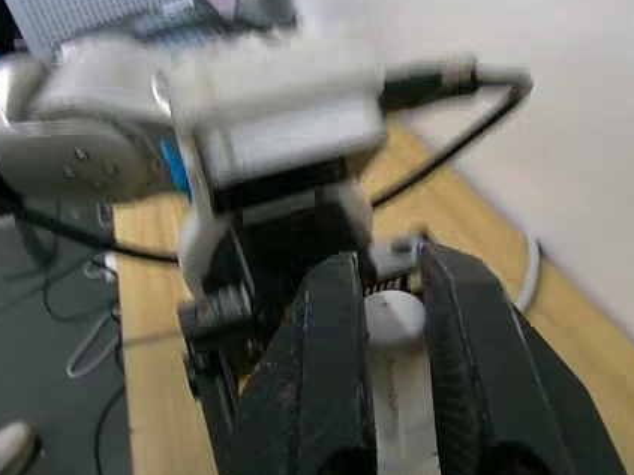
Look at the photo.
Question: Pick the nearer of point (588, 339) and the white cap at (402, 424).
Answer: The white cap at (402, 424), by the look of it.

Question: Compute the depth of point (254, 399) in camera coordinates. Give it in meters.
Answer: Point (254, 399) sits about 0.069 m away.

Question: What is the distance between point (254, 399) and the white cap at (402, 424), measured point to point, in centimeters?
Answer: Around 3.9 cm.

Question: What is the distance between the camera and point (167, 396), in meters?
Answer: Approximately 0.383 m.

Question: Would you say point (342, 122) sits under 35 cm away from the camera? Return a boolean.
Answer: true

